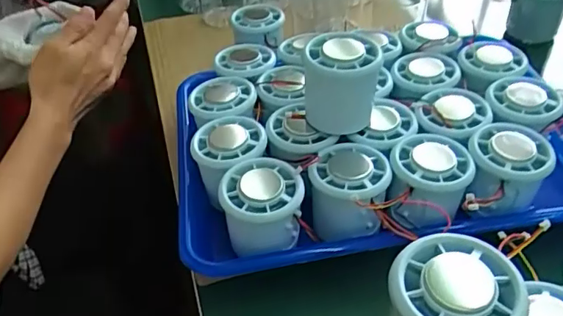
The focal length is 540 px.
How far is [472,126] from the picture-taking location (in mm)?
398

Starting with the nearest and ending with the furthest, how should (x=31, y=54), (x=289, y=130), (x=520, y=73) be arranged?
(x=289, y=130) < (x=520, y=73) < (x=31, y=54)

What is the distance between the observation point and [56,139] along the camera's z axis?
45.4cm

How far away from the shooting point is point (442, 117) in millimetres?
404

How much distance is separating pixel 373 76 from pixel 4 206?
30.1 centimetres

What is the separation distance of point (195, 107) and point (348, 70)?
133 mm

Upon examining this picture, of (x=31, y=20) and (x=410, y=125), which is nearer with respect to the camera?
(x=410, y=125)

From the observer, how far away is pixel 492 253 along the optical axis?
0.797 ft

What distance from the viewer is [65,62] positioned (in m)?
0.482

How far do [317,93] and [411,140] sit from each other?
0.075m

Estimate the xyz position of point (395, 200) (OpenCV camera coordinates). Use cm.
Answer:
(7.6, 2.9, 35.6)

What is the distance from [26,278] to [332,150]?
0.410 meters

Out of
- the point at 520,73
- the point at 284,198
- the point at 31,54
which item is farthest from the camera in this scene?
the point at 31,54

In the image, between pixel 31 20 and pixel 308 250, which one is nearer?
pixel 308 250

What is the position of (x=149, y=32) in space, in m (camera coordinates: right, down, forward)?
(-0.159, -0.151, 0.646)

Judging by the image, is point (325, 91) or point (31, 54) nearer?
point (325, 91)

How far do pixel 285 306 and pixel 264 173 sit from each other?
9.7 centimetres

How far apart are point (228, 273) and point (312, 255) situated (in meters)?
0.056

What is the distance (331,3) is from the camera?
2.159 feet

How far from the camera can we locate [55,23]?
1.709 ft

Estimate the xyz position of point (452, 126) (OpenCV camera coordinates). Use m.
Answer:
(0.127, -0.024, 0.399)

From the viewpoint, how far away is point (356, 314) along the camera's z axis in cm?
37.5

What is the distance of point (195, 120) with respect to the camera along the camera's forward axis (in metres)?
0.421
